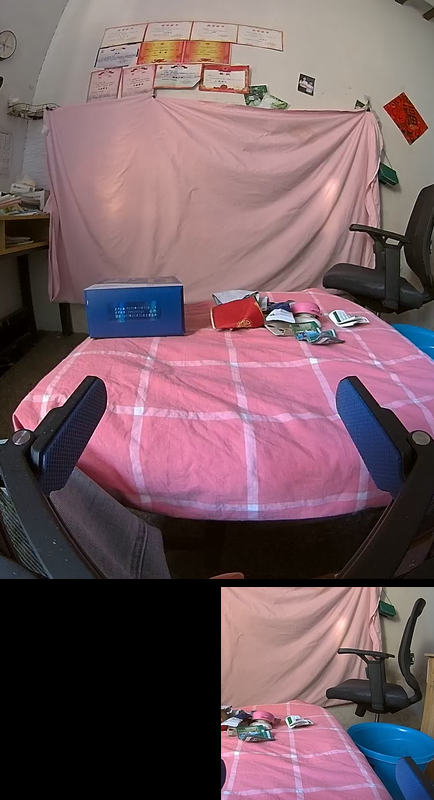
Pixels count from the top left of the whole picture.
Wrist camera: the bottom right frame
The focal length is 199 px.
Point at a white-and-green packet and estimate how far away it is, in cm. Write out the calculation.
Position in the image: (297, 721)
Edge pixels: (285, 723), (307, 718)
Span in the image = √((307 − 285)² + (723 − 718)²) = 23 px
Real span ≈ 5.4 cm
Distance = focal length × real span ÷ span in the image = 199 × 5.4 ÷ 23 = 46.7 cm
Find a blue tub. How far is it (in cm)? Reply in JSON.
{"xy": [392, 746], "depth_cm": 59.4}
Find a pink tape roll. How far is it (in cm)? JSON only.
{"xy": [262, 717], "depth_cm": 45.2}
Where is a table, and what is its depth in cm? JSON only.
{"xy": [299, 797], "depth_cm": 23.6}
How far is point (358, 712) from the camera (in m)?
1.148
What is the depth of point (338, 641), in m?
1.383
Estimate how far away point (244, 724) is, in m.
0.428
